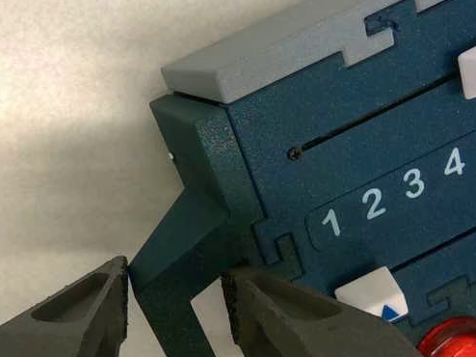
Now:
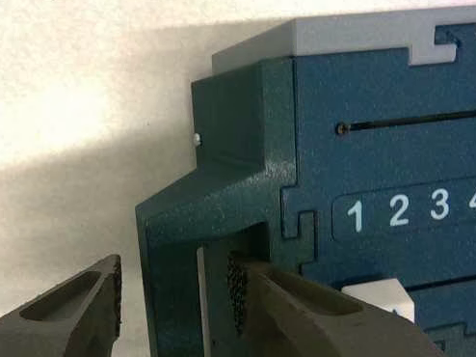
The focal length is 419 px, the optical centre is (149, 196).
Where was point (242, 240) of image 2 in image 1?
moved
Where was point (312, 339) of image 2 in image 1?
on the gripper
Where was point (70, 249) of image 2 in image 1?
[224, 9]
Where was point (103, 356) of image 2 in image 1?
on the gripper
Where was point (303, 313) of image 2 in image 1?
on the gripper
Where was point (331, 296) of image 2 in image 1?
on the gripper
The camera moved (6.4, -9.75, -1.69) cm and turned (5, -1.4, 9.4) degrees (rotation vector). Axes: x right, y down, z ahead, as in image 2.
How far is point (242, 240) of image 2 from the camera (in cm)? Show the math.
In image 1: it moved, so can't triangulate
Depth by eye ~ 13.3 cm
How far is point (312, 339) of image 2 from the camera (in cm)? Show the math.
In image 1: it moves with the camera, so can't triangulate
Depth by eye ~ 8.5 cm
